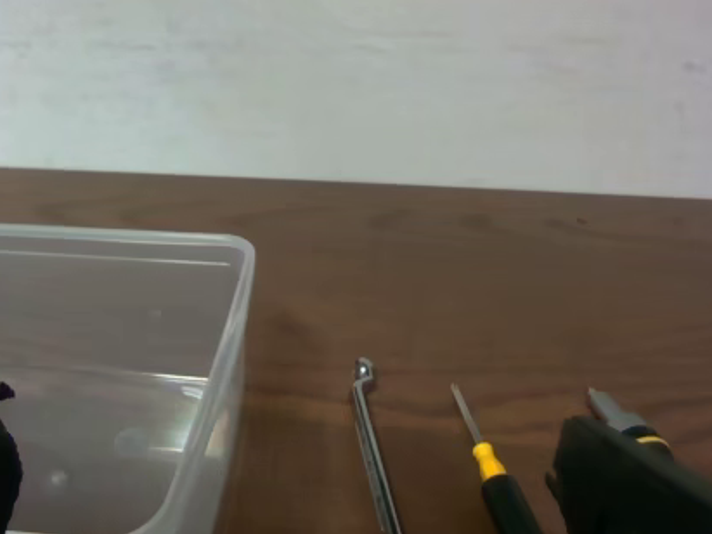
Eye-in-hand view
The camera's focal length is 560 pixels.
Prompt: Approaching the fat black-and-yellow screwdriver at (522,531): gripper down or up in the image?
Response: down

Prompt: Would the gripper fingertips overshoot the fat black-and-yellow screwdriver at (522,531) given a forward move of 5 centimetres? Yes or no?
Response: no

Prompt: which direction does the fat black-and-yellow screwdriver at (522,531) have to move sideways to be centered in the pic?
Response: left

